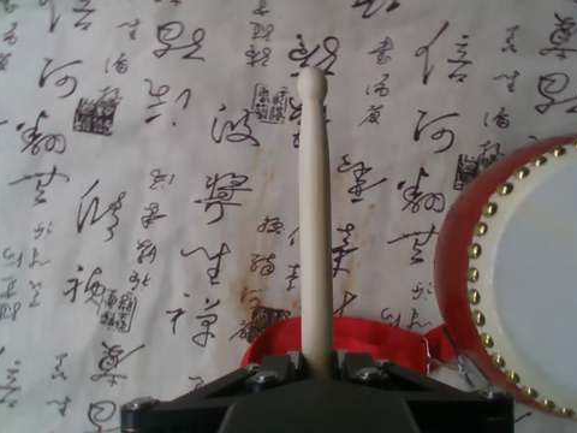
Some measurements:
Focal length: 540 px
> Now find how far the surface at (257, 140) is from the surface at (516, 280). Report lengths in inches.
8.9
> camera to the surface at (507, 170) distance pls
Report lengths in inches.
12.8
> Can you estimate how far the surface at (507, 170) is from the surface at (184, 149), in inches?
9.8
